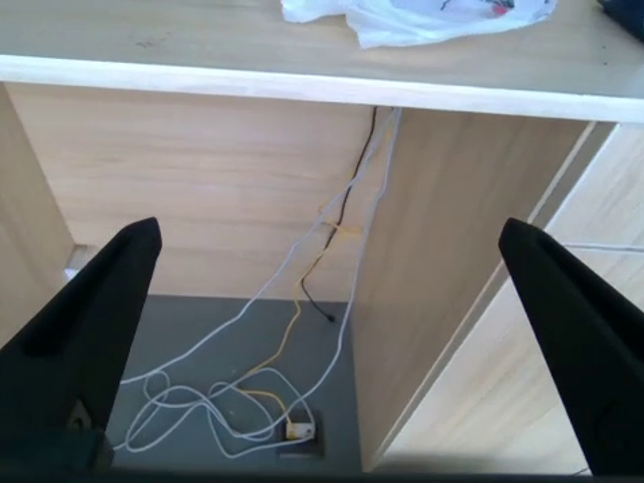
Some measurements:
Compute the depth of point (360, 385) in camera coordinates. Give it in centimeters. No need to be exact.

109 centimeters

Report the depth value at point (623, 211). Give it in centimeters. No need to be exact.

38 centimeters

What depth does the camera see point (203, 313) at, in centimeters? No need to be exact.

123 centimeters

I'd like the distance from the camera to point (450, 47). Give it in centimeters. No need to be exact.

33 centimeters

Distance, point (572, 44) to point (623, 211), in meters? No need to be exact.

0.14 meters

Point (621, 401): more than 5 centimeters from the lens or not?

Yes

